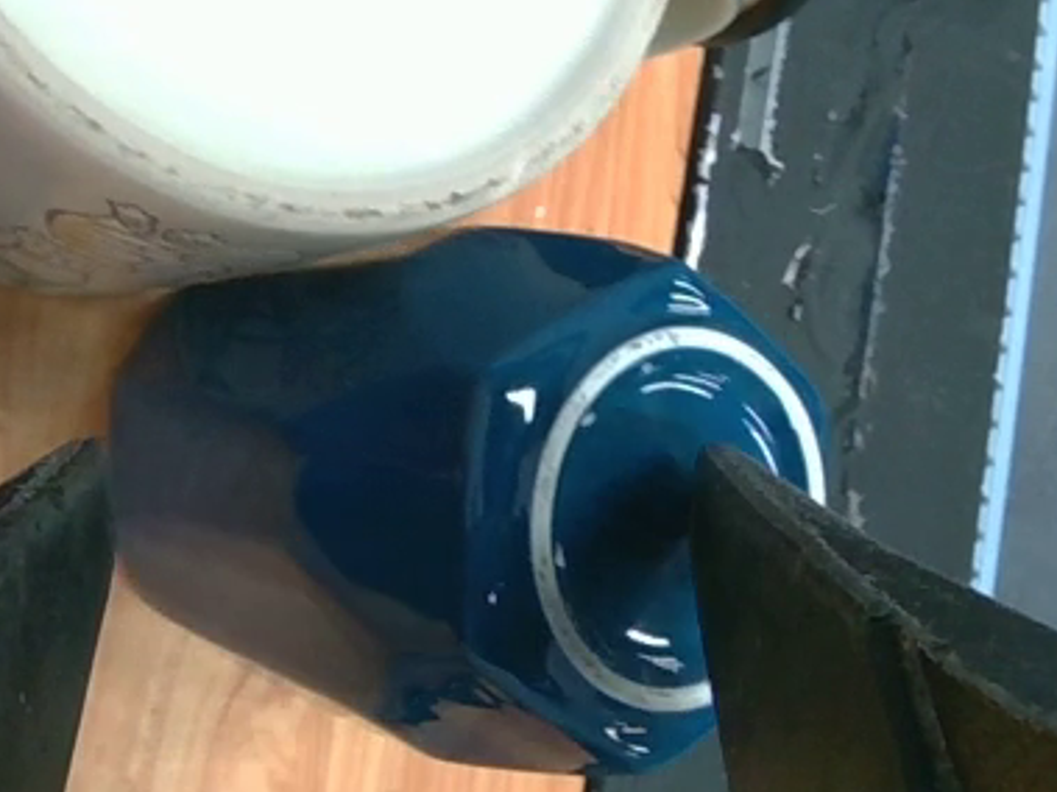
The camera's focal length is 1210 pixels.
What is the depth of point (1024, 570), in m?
0.350
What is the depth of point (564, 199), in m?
0.278
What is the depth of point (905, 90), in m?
0.330
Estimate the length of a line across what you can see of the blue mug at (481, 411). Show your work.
Actual size ~ 6.7 cm
Edges: (343, 703), (565, 237)
Size in the image = sqrt((565 - 343)**2 + (703 - 237)**2) = 516 px
